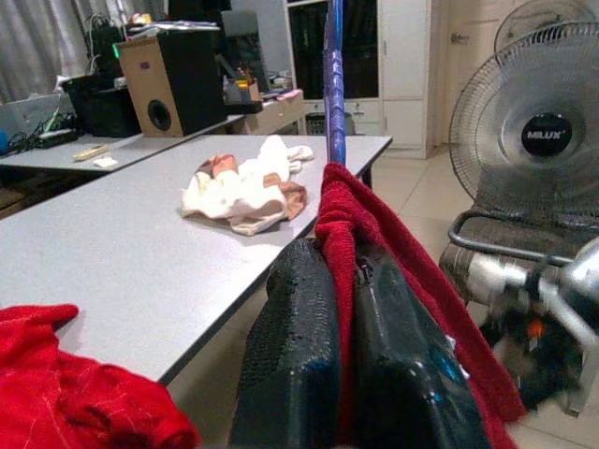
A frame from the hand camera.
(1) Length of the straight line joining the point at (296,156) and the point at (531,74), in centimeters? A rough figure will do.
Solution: 59
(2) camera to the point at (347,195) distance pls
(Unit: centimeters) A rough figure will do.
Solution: 9
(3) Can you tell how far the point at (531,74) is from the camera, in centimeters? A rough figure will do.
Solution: 88
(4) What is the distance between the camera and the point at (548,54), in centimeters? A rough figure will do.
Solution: 86
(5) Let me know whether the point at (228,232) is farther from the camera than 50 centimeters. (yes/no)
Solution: yes
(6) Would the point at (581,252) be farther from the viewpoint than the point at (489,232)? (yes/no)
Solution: no
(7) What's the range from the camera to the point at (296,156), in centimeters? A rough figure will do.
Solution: 96
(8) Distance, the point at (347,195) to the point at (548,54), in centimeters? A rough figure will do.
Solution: 102
